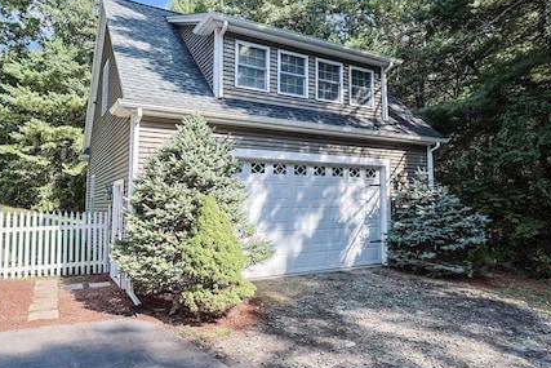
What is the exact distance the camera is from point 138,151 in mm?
6465

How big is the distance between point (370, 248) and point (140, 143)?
5.52 m

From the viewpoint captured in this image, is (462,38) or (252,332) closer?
(252,332)

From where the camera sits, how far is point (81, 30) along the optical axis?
2082 cm

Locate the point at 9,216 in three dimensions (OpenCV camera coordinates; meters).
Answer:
(-4.91, 0.60, 7.24)

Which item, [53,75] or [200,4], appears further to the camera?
[200,4]

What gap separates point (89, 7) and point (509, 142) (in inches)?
843

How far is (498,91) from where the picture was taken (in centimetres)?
1074

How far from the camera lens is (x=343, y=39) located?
20.4 metres

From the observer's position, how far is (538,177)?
32.0ft

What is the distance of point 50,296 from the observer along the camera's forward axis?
6.27 m

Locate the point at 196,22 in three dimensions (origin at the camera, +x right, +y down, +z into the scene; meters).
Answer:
(-1.81, -3.70, 9.06)

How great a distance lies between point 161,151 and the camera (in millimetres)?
5763

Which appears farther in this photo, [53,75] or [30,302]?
[53,75]

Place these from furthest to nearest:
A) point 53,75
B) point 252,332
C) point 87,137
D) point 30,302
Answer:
point 53,75
point 87,137
point 30,302
point 252,332

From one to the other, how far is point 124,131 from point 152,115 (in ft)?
3.99

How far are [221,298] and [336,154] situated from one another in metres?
4.61

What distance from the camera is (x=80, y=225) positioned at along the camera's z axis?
774 cm

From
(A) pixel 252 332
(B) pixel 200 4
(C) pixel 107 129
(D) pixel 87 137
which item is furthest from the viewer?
(B) pixel 200 4

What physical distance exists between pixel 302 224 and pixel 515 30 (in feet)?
25.6

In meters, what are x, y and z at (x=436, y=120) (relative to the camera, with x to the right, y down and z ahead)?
(4.49, -1.82, 12.02)

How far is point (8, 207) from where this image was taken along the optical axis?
1786 cm

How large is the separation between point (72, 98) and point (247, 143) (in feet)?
40.8
